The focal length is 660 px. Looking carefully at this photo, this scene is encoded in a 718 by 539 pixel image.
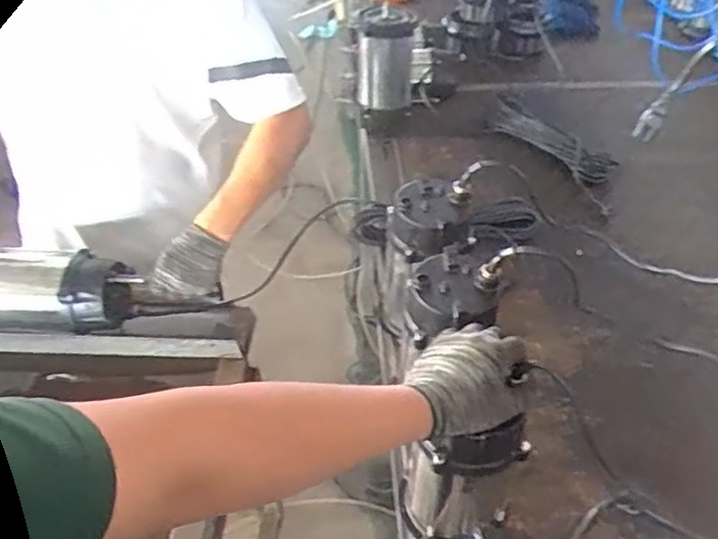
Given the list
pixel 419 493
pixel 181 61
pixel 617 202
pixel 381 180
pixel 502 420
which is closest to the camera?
pixel 502 420

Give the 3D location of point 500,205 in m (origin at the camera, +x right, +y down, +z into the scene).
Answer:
(0.268, -0.121, 1.234)

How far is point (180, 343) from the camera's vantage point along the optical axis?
3.385 feet

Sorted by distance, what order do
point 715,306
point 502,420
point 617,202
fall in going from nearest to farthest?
1. point 502,420
2. point 715,306
3. point 617,202

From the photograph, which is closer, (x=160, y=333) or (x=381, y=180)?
(x=160, y=333)

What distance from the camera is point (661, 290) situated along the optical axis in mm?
1090

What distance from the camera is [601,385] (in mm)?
1020

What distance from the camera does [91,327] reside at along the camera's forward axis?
3.396 ft

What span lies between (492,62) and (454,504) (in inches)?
52.46

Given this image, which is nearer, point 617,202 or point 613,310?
point 613,310

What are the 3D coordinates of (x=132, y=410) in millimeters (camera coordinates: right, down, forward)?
(-149, 93, 445)

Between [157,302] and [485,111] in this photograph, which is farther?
[485,111]

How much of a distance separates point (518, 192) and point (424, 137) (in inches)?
12.72

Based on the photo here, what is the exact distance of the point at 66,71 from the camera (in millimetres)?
1051

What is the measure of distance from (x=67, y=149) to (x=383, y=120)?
0.646 meters

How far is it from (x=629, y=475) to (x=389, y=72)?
88.3 cm

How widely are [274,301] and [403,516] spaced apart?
4.953 feet

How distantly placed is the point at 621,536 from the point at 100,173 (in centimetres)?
100.9

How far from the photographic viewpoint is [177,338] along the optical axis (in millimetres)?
1033

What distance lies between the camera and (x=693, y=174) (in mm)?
1345

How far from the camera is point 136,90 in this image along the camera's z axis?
1056 mm

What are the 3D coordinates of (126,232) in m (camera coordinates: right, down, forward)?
(-0.388, -0.063, 1.130)

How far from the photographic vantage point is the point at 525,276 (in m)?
1.169
